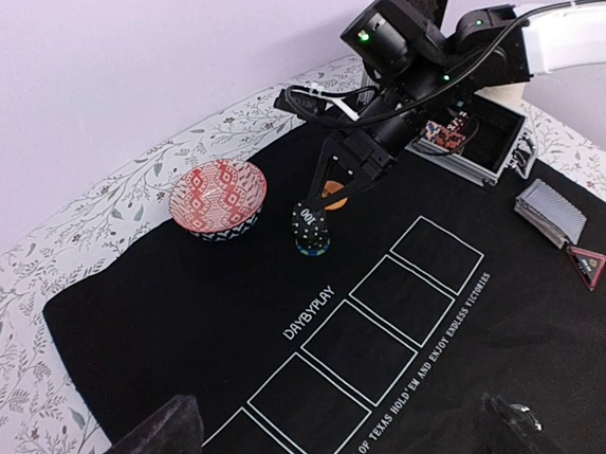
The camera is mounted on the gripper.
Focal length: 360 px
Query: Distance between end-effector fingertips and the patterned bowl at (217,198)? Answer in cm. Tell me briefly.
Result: Measured at the fingertips, my distance to the patterned bowl at (217,198) is 39.8 cm.
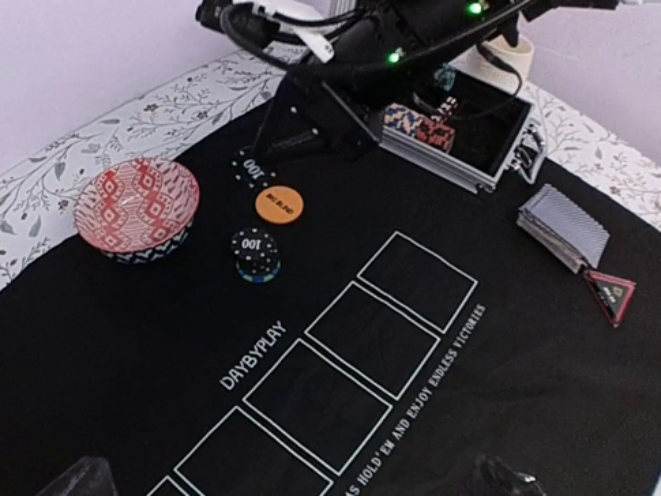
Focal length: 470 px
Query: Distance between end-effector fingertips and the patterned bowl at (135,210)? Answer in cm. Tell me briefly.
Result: Measured at the fingertips, my distance to the patterned bowl at (135,210) is 39.8 cm.
